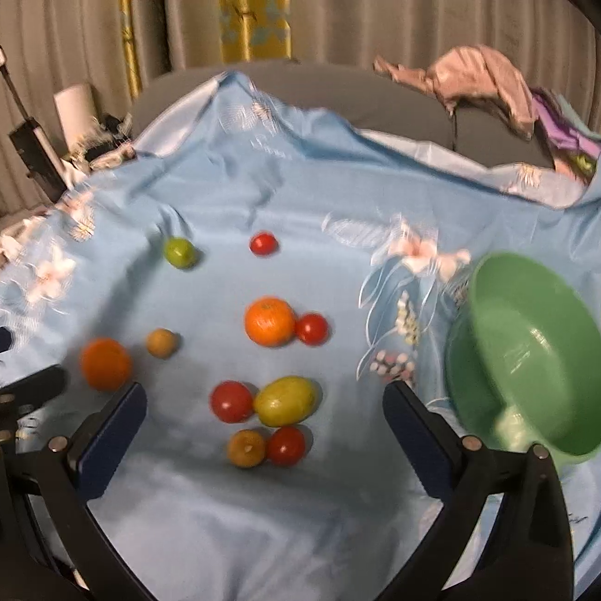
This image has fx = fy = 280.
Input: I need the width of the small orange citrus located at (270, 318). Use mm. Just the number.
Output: 40
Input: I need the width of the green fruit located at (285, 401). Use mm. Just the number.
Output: 43
